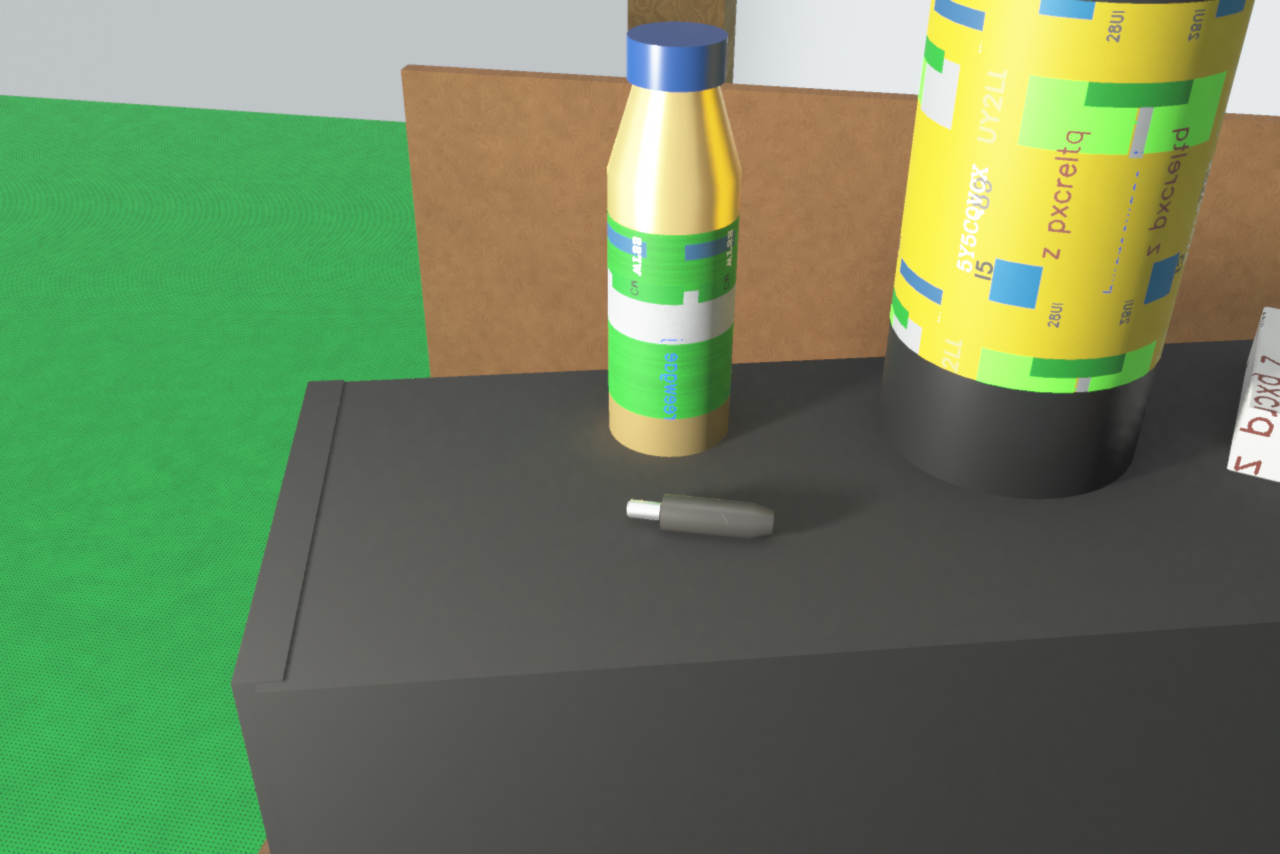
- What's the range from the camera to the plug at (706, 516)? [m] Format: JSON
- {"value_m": 0.367}
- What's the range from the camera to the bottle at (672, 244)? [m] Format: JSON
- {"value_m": 0.370}
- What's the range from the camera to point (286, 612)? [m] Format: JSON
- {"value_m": 0.341}
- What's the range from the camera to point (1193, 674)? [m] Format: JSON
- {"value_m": 0.349}
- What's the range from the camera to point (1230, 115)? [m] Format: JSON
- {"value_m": 1.037}
